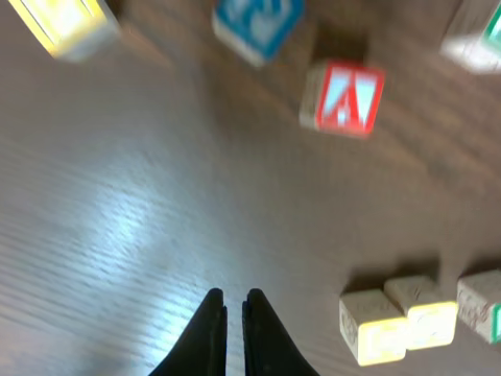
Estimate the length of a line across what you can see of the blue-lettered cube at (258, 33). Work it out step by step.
Physical size: about 3.5 cm
Opposite edges: (216, 33), (288, 33)
Size in pixels = 288 - 216 = 72 px
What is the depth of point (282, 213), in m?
0.206
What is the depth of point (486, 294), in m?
0.211
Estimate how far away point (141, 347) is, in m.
0.223
